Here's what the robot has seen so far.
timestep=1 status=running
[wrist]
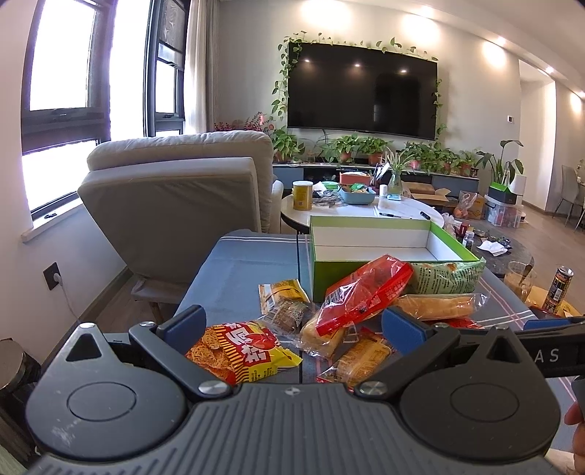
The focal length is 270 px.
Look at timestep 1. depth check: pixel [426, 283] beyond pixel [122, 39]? No.
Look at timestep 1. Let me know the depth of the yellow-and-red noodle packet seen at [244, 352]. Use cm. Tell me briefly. Looks like 24.9 centimeters.
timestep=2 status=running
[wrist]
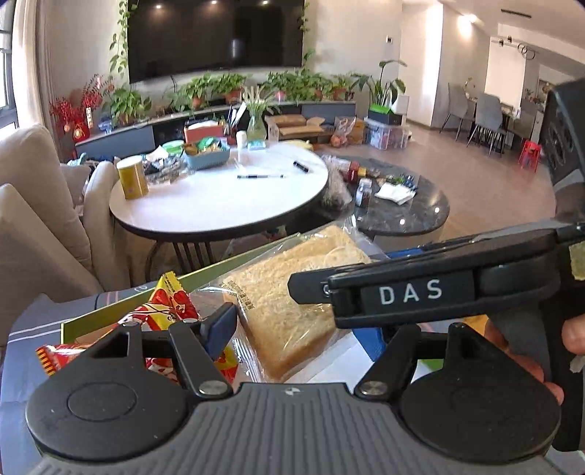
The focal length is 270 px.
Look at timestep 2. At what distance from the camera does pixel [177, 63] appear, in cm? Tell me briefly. Approximately 173.9 centimeters.
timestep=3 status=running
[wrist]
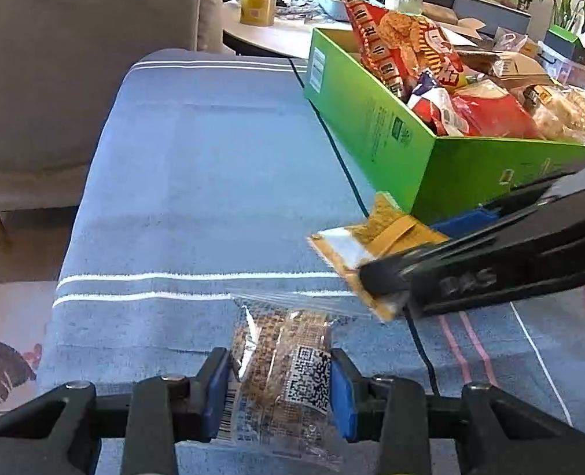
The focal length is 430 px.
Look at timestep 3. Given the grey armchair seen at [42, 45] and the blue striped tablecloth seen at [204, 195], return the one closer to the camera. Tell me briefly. That would be the blue striped tablecloth.
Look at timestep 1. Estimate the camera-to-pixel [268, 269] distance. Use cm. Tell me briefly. Maybe 48.1 centimeters.
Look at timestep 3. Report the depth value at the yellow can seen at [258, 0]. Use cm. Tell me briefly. The camera is 88.2 centimeters from the yellow can seen at [258, 0].
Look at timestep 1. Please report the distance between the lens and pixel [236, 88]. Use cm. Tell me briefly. 234.3 centimeters from the camera.
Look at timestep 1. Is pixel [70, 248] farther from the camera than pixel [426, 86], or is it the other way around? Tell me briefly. Pixel [426, 86] sits farther back.
